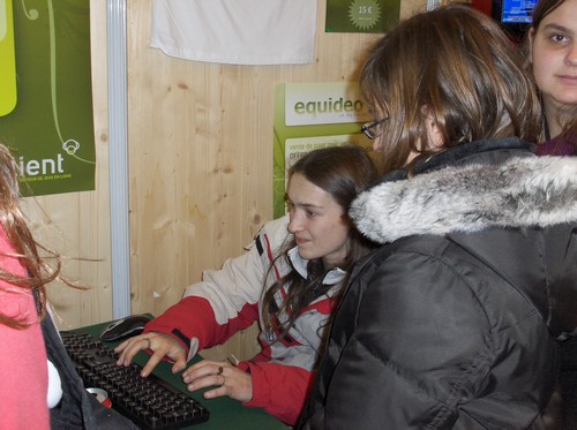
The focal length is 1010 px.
Report the depth value at the black computer keyboard seen at (132, 386). I need it in meters. Round it. Digits only. -> 1.9
Please determine whether the green banner seen at (313, 126) is closer to the camera than the woman typing on keyboard seen at (271, 292). Write 1 for yes and 0 for no. -> 0
For this image, determine the depth of the computer mouse. I need it in meters. Round it. Digits only. -> 2.2
